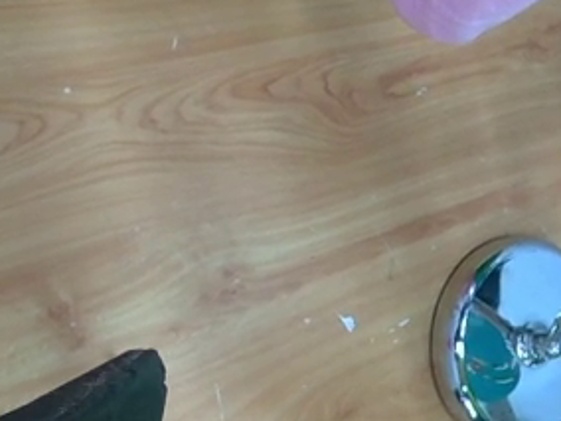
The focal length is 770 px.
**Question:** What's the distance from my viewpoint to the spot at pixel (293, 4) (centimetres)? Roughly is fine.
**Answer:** It's about 47 cm away.

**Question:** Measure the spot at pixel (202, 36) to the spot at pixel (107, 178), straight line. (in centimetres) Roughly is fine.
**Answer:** Somewhere around 10 cm.

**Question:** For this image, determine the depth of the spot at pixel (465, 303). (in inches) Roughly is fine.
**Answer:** About 20 in.

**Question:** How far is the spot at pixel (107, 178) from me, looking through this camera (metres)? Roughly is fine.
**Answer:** It's roughly 0.42 m from the lens.

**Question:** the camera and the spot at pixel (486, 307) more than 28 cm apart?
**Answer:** yep

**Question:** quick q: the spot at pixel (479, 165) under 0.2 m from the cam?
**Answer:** nope

